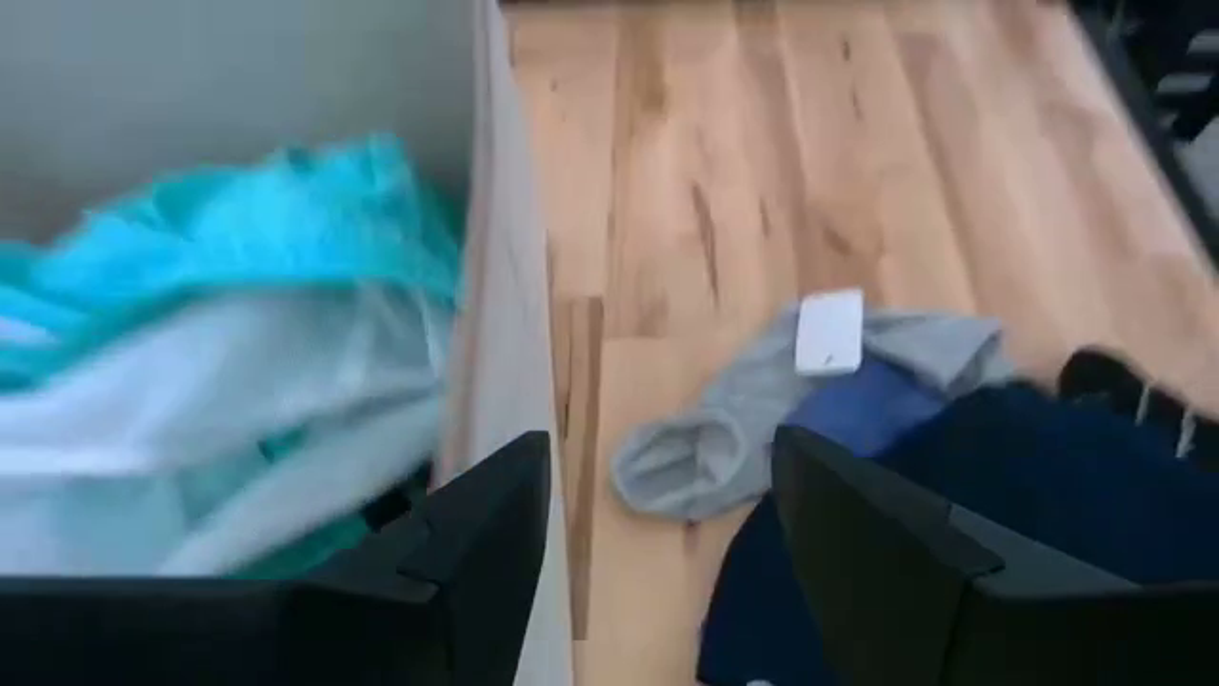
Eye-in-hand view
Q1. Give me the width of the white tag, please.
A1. 3.4 centimetres

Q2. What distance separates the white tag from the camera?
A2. 33.7 centimetres

